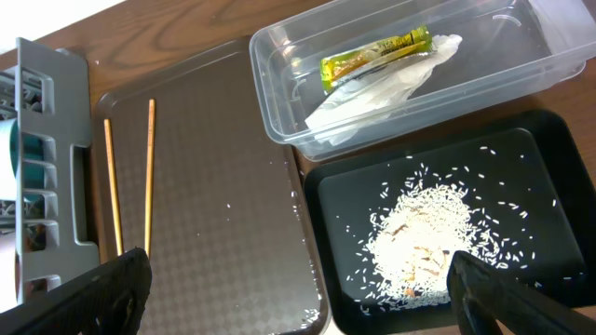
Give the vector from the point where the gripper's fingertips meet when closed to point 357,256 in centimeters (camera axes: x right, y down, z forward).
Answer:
(7.3, 7.1, 26.0)

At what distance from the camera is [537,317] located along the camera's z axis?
59mm

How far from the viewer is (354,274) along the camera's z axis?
35.2 cm

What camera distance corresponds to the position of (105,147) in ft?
1.530

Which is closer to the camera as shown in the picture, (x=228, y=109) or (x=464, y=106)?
(x=464, y=106)

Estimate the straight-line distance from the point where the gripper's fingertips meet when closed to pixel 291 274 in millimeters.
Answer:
291

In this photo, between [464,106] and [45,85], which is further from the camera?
[45,85]

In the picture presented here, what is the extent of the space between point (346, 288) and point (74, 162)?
0.429 metres

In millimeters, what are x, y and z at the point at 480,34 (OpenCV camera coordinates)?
(223, -158, 360)

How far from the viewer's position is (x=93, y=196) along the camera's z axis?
0.458 meters

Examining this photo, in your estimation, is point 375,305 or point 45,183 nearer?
point 375,305

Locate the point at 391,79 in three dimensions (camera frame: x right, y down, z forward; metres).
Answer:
(0.112, -0.101, 0.351)

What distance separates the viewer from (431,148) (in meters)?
0.353

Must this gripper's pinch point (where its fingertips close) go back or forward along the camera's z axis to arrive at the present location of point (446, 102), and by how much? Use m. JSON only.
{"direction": "forward", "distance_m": 0.172}

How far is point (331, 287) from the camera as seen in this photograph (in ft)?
1.147

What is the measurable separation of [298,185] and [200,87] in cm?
20.9

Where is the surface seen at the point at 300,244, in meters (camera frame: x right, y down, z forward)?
(0.006, 0.096, 0.372)

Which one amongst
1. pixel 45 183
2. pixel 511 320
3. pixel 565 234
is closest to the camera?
pixel 511 320

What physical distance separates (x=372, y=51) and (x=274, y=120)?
160mm

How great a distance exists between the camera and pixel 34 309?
0.204 ft

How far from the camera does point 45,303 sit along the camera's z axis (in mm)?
65

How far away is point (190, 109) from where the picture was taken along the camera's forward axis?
0.442 metres

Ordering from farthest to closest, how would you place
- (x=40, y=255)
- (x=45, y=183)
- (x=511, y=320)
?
(x=45, y=183), (x=40, y=255), (x=511, y=320)

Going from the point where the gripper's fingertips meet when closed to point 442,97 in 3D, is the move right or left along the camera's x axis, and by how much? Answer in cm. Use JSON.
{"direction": "right", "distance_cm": 12.5}

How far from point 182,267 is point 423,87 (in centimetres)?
38.8

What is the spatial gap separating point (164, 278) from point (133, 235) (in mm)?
79

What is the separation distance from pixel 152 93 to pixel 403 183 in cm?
38.7
